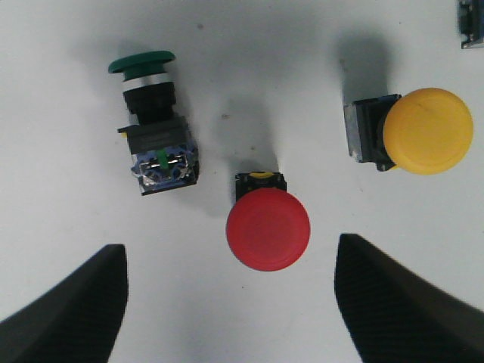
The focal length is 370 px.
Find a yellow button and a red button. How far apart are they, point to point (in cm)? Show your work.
Yellow button: at (427, 126), depth ≈ 16.1 cm
Red button: at (268, 222), depth ≈ 16.5 cm
Difference in the image plane ≈ 8.0 cm
Depth difference = 16.5 - 16.1 = 0.4 cm
Straight-line distance = √(difference in the image plane² + depth difference²) = √(8.0² + 0.4²) = 8.0 cm
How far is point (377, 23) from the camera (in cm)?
23.2
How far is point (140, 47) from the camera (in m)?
0.23
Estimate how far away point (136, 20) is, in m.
0.23
